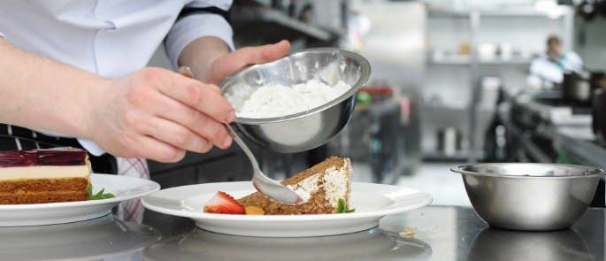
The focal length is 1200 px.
Ignoring perspective, which is bigger, the slice of cake at 311,190 or the white plate at 286,224? Reply in plain English. -> Comparing the slice of cake at 311,190 with the white plate at 286,224 by longest dimension, the larger is the white plate.
How long is the sliced strawberry? No need to be exact. Reply in plain English. -> Lengthwise, the sliced strawberry comes in at around 35 mm.
Estimate depth: the slice of cake at 311,190. No need to be exact. Reply in plain English. -> The slice of cake at 311,190 lies at roughly 1167 mm from the camera.
dist the white plate at 286,224 to the stainless steel mixing bowl at 529,193? No need to be exact. Reply in plain English. -> A string stretched from the white plate at 286,224 to the stainless steel mixing bowl at 529,193 would measure 238 mm.
